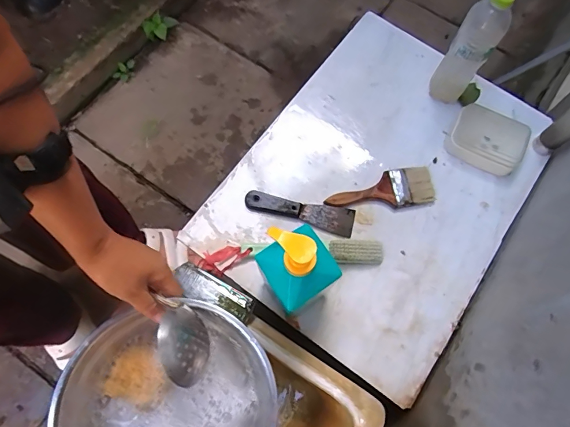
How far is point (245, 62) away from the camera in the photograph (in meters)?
1.26

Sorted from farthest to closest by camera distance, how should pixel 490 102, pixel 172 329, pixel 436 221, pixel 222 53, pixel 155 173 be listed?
1. pixel 222 53
2. pixel 155 173
3. pixel 490 102
4. pixel 436 221
5. pixel 172 329

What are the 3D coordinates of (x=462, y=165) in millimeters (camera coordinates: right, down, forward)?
(322, -87, 714)

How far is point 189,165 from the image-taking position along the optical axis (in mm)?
1144

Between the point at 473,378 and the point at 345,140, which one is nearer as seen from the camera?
the point at 473,378

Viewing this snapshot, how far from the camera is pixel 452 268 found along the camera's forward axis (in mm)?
661

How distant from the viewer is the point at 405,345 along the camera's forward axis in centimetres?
61.7

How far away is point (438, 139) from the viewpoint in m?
0.73

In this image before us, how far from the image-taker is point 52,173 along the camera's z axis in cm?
37.4

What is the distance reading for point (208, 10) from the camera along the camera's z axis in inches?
53.75

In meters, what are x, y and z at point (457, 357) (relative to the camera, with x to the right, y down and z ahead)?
(0.240, 0.200, 0.548)

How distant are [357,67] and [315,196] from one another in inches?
11.34

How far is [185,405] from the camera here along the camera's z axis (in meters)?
0.51

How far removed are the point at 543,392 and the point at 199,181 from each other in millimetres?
950

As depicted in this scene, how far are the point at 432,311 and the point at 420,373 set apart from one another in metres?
0.10

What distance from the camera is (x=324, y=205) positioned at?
68.5 centimetres

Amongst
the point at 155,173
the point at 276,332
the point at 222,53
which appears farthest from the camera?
the point at 222,53

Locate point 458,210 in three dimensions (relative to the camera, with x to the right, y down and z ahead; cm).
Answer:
(30.6, -0.5, 69.7)

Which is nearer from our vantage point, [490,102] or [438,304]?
[438,304]

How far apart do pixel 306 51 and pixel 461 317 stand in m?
0.95

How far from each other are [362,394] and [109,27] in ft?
4.05

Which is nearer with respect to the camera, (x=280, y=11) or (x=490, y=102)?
(x=490, y=102)

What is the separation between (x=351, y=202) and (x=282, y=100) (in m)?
0.62
